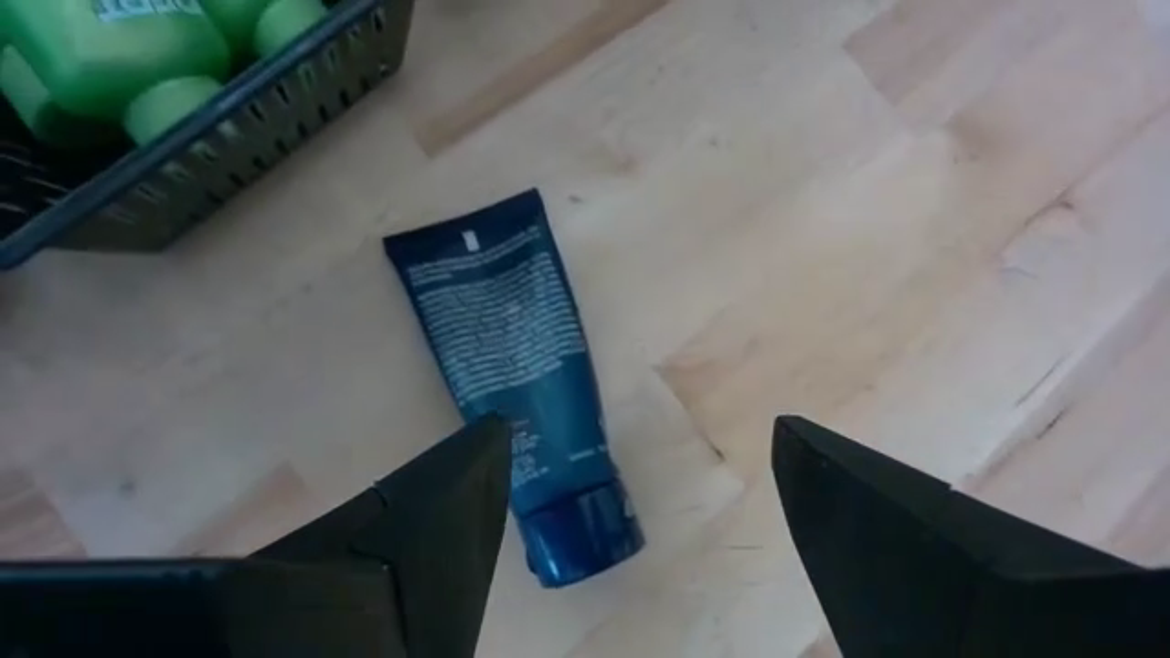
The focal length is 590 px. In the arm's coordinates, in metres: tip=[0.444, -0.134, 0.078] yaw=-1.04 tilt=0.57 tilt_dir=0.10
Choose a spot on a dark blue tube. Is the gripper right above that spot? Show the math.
Dark blue tube: at (478, 264)
Going straight down, the gripper lands at: (594, 437)
Offset right in the picture ≈ -0.028 m
Offset up in the picture ≈ 0.047 m
Picture right, in the arm's axes = (cos(yaw), sin(yaw)) = (cos(-1.04), sin(-1.04)) = (0.506, -0.862)
Picture up, in the arm's axes = (-sin(yaw), cos(yaw)) = (0.862, 0.506)
Move = offset right × picture right + offset up × picture up = -0.028 × (0.506, -0.862) + 0.047 × (0.862, 0.506) = (0.026, 0.048) m
Target = tip + move = (0.444, -0.134) + (0.026, 0.048) = (0.470, -0.086) m
Length of the move = √(0.026² + 0.048²) = 0.055 m
Lined up (within 0.02 m)? 0.055 ≥ 0.02, so no
